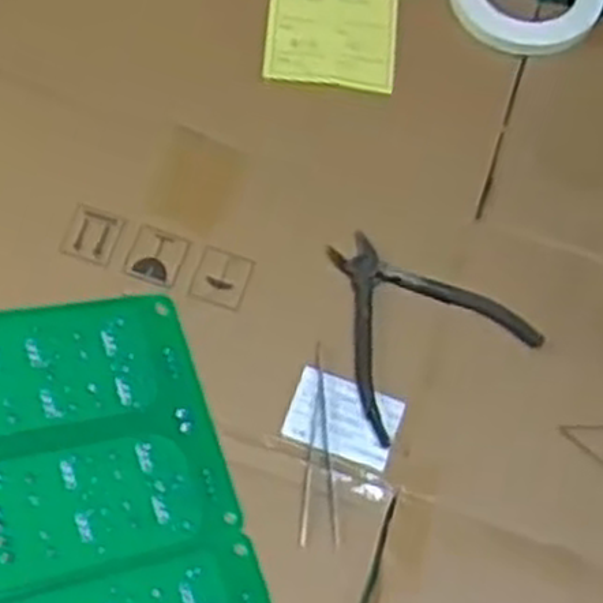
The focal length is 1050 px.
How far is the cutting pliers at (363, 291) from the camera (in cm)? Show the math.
Opposite edges: (327, 248), (543, 344)
Physical span across the view ≈ 15.6 cm
Apparent span = √((543 − 327)² + (344 − 248)²) = 236 px
Distance from the camera = focal length × physical span ÷ apparent span = 1050 × 15.6 ÷ 236 = 69.4 cm
